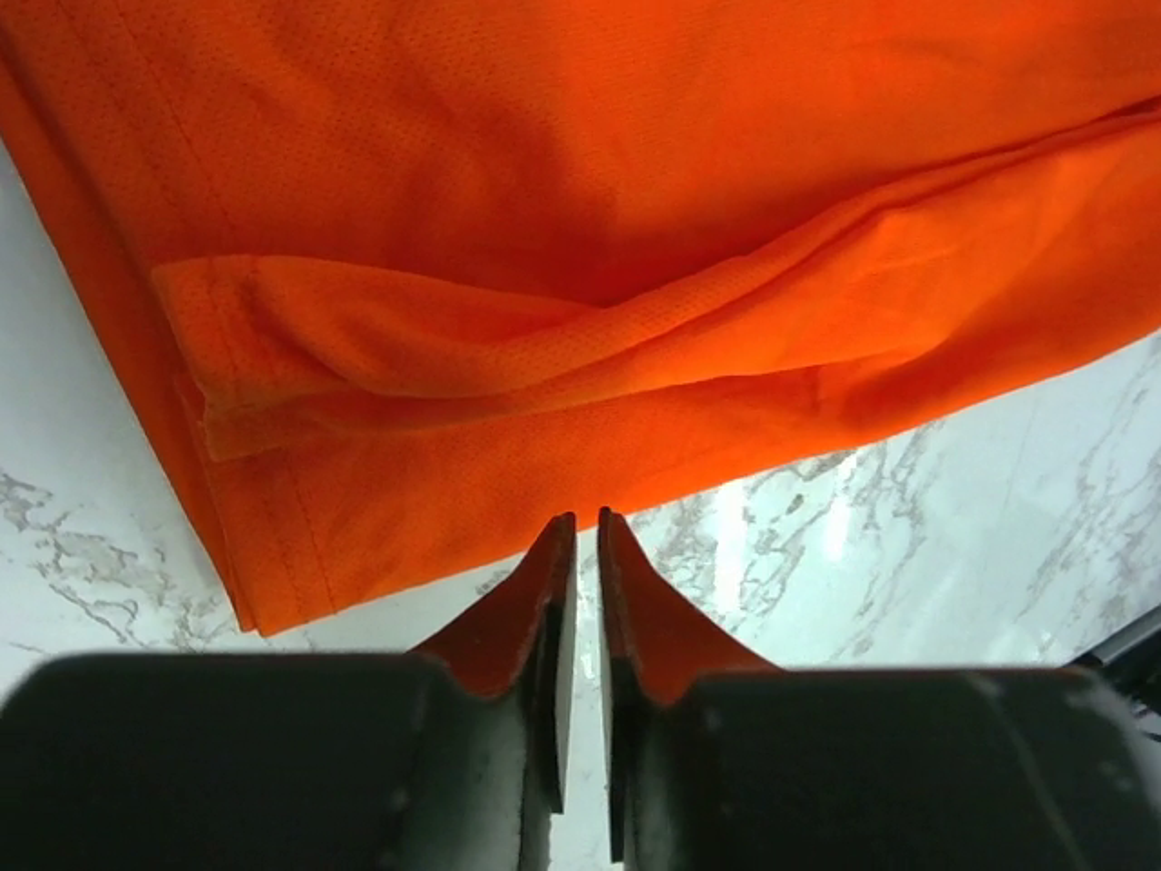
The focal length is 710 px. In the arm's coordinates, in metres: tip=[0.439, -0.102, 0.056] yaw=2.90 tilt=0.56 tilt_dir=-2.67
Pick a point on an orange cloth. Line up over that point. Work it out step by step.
Orange cloth: pixel (468, 185)
Spot straight below the gripper: (518, 444)
Error right in the image ≈ -0.009 m
Error up in the image ≈ 0.064 m
Image right, in the arm's axes = (cos(yaw), sin(yaw)) = (cos(2.90), sin(2.90)) = (-0.971, 0.239)
Image up, in the arm's axes = (-sin(yaw), cos(yaw)) = (-0.239, -0.971)
Move = error right · image right + error up · image up = -0.009 · (-0.971, 0.239) + 0.064 · (-0.239, -0.971) = (-0.007, -0.064) m
Target = tip + move = (0.439, -0.102) + (-0.007, -0.064) = (0.432, -0.166) m
Distance to move = √((-0.007)² + (-0.064)²) = 0.064 m
Lined up before moving (within 0.02 m)? 0.064 ≥ 0.02, so no
